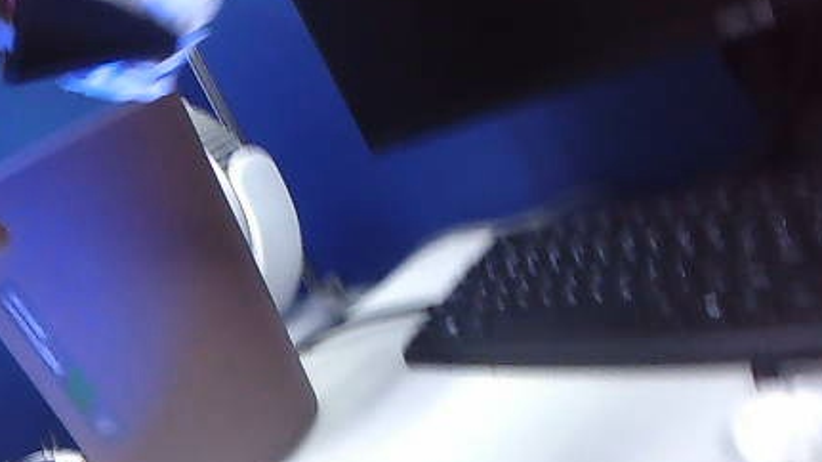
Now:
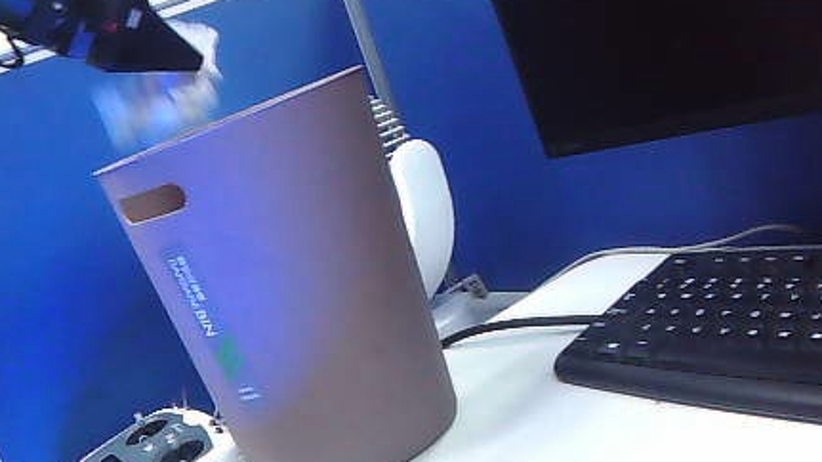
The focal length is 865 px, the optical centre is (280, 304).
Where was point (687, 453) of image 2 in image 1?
[526, 417]
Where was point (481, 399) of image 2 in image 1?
[341, 397]
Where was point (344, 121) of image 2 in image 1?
[166, 140]
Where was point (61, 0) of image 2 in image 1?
moved
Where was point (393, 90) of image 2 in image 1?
[228, 107]
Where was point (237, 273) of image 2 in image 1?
[74, 306]
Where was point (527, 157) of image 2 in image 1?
[361, 158]
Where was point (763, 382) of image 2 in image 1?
[585, 340]
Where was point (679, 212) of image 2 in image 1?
[504, 193]
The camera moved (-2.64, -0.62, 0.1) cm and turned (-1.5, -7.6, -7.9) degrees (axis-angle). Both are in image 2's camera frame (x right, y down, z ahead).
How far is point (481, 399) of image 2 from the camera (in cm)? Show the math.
Same point in image 1: (341, 397)
Lens distortion: small
Without the rotation = (341, 397) rotated by (1.5, 7.6, 7.9) degrees = (445, 391)
Parallax in x = 445 - 481 = -36 px
Pixels from centre = 445 - 280 = 165 px
Depth = (focal length · move right - pixels from centre · move ahead) / parallax = (865 · (-2.64) - 165 · 0.1) / (-36) = (-2283.6 - 16.5) / (-36) = -2300.1 / (-36) = 63.9 cm
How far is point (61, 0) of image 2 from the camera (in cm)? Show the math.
Same point in image 1: it moved, so can't triangulate
Depth ≈ 48.3 cm
